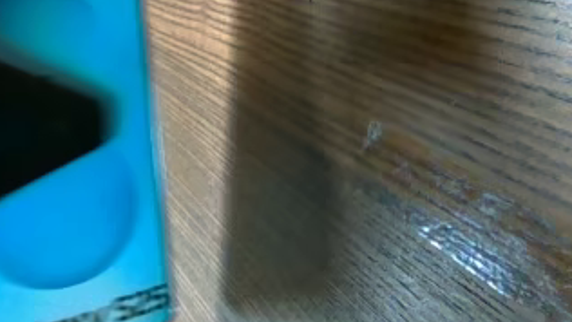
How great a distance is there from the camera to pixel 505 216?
0.346 ft

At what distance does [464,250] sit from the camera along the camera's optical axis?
0.374ft

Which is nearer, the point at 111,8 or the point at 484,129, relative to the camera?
the point at 484,129

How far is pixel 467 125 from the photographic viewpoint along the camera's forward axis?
0.112 metres

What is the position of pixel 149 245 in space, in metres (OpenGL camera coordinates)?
(-0.045, -0.027, -0.190)

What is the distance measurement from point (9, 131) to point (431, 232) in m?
0.107

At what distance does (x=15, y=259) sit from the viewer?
0.166 metres

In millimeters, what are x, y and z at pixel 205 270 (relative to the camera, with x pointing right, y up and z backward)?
(-30, -41, -219)

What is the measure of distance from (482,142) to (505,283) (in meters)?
0.026

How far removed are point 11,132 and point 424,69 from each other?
0.104 meters

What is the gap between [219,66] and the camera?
0.202m

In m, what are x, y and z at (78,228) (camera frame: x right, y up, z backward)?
(-0.063, -0.021, -0.176)

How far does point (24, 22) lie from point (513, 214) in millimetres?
134

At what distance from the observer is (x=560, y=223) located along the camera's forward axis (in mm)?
97

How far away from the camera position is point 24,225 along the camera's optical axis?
16.6cm

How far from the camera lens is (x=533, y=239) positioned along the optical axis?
101 mm

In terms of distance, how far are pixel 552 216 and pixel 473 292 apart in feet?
0.076

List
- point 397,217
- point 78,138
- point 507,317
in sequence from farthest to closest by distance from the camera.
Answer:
point 78,138
point 397,217
point 507,317

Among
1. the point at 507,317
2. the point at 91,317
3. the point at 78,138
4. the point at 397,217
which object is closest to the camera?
the point at 507,317

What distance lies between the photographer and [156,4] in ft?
0.827

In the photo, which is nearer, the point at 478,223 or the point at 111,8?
the point at 478,223

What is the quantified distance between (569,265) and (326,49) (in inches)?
3.06

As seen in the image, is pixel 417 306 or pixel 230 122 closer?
pixel 417 306
